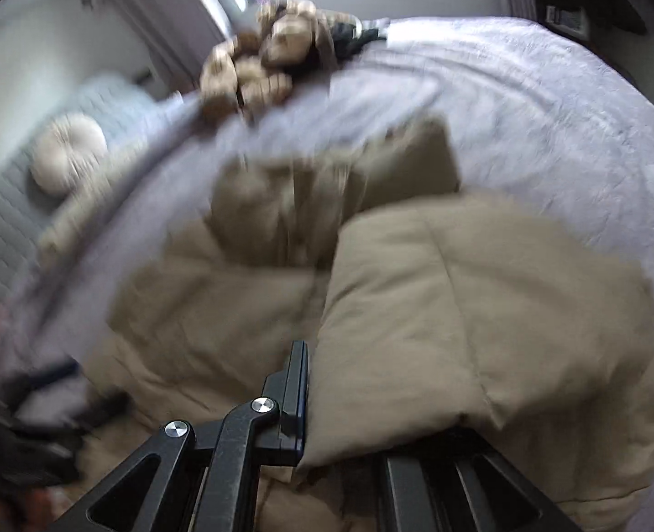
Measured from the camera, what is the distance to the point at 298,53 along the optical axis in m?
0.52

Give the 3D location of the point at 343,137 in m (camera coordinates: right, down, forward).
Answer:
(0.026, -0.189, 0.382)

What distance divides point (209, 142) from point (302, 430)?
679 millimetres

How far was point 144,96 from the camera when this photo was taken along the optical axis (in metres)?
1.15

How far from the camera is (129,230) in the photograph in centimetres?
50.8

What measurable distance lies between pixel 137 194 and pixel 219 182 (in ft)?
1.58

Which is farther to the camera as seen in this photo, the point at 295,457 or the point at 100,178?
the point at 100,178

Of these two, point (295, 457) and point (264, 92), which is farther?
point (264, 92)

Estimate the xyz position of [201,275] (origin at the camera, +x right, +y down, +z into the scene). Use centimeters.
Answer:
(-11.9, 0.8, 24.7)

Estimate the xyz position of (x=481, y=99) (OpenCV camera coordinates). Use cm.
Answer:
(24.8, -26.5, 33.9)

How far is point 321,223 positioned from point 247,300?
8.4 centimetres

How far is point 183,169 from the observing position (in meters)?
0.56

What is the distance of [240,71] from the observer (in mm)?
602

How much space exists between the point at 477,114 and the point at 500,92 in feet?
0.35

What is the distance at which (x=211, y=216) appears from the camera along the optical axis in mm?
270

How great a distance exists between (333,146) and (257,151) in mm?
156

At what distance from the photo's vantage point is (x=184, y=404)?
18.3 cm

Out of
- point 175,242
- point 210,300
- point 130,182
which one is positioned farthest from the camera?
point 130,182

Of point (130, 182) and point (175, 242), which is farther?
point (130, 182)

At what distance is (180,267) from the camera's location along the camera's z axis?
262 mm

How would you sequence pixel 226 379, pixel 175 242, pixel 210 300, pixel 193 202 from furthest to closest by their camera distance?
pixel 193 202
pixel 175 242
pixel 210 300
pixel 226 379

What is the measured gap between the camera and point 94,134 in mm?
812

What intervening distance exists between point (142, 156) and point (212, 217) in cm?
53.7
